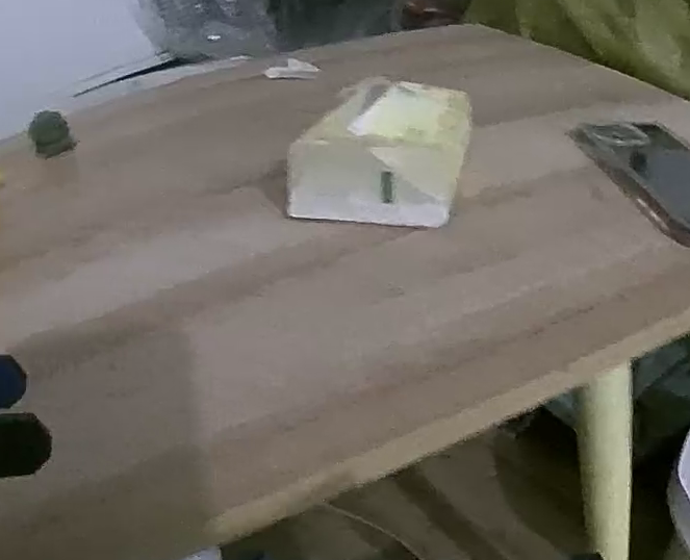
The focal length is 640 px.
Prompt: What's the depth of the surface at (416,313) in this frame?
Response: 29.0 centimetres

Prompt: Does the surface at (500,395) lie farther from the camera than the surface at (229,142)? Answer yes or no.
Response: No

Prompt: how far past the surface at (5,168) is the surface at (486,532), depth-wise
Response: 43.1 centimetres

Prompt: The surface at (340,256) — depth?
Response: 33.7 centimetres

